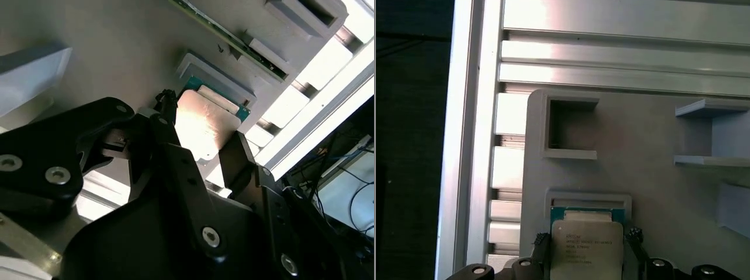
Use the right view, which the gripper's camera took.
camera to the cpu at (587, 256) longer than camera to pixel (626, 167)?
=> No.
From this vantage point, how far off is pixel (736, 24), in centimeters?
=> 19 centimeters.
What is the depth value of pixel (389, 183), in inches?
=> 40 inches.
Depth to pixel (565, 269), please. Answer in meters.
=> 0.15 meters.
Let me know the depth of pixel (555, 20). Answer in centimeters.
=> 19 centimeters.
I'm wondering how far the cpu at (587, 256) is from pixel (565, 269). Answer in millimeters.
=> 15 millimeters.
